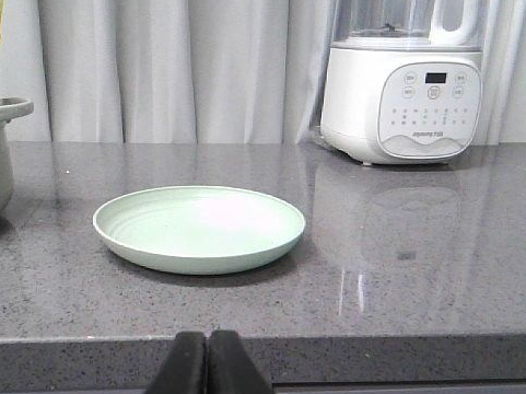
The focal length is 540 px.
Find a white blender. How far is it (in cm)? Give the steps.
Location: (401, 94)
Opposite edges: (327, 70), (480, 80)
Size in pixels = √((480 − 327)² + (80 − 70)²) = 153 px
Physical size ≈ 21.9 cm
Distance = focal length × physical size ÷ size in pixels = 540 × 21.9 ÷ 153 = 77.3 cm
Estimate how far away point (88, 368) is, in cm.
37.6
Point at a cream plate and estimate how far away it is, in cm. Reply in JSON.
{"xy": [188, 230], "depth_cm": 53.9}
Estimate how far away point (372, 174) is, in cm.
78.7
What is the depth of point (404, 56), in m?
0.75
